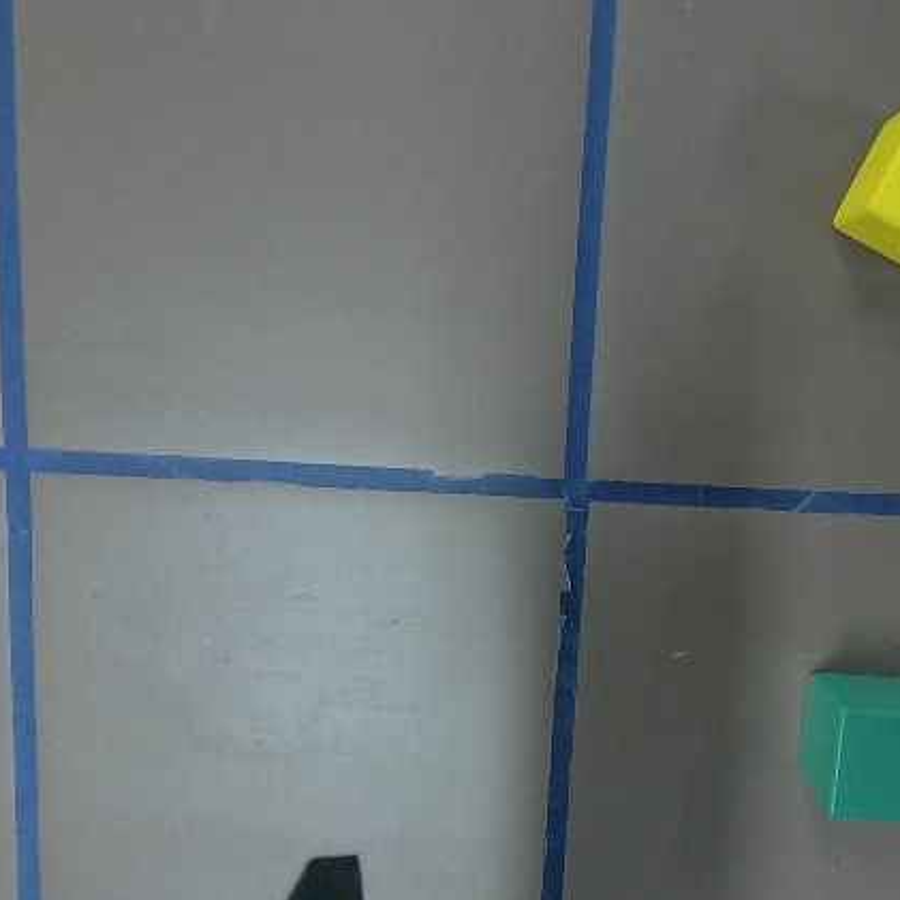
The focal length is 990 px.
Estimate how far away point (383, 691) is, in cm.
45.0
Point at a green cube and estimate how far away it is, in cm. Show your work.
Location: (877, 736)
Edges: (871, 820), (880, 679)
Size in the image = √((880 - 871)² + (820 - 679)²) = 141 px
Actual size ≈ 6.2 cm
Depth = focal length · actual size / size in the image = 990 · 6.2 / 141 = 43.5 cm
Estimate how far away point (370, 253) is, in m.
0.417
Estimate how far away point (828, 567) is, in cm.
45.2
